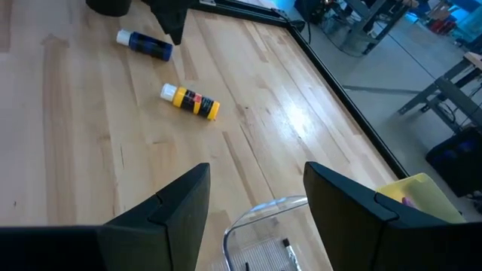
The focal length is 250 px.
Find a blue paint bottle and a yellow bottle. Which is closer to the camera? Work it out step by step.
Blue paint bottle: pixel (143, 44), depth ≈ 46.4 cm
Yellow bottle: pixel (188, 100), depth ≈ 41.5 cm
Comparison: 41.5 < 46.4
Closer to the camera: yellow bottle
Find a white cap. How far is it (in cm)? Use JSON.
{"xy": [123, 38], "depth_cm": 45.7}
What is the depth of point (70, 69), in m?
0.389
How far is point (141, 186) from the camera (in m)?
0.324
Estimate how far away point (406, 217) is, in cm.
6.3
